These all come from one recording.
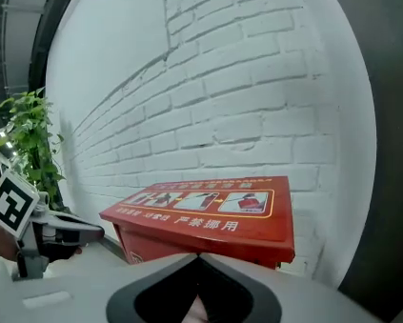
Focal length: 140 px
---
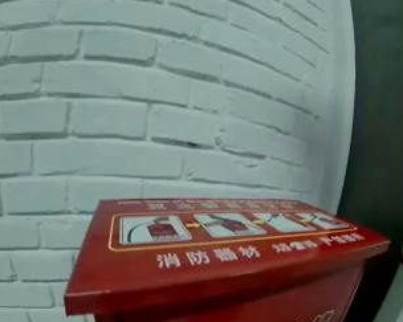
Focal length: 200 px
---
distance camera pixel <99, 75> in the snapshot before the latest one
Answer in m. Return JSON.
{"answer_m": 0.618}
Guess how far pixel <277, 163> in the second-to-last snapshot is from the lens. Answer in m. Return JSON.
{"answer_m": 0.309}
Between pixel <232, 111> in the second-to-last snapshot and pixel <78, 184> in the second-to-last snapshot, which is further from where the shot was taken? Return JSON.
{"answer": "pixel <78, 184> in the second-to-last snapshot"}
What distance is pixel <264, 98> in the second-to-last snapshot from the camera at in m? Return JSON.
{"answer_m": 0.304}
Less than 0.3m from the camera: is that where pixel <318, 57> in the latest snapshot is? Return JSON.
{"answer": false}
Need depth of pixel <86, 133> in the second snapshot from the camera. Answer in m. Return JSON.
{"answer_m": 0.296}
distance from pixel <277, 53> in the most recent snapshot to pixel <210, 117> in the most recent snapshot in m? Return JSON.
{"answer_m": 0.220}
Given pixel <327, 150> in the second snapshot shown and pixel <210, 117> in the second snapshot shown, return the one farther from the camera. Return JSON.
{"answer": "pixel <327, 150> in the second snapshot shown"}
